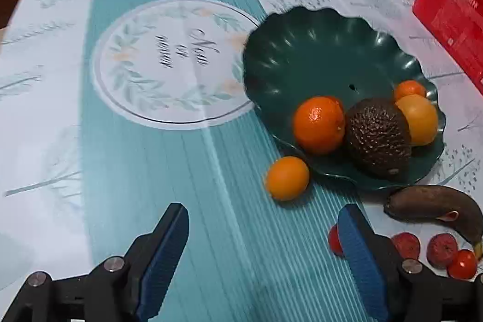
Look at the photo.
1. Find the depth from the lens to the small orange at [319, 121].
0.211 m
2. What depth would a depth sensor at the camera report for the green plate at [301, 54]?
0.311 m
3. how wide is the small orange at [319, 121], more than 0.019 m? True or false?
True
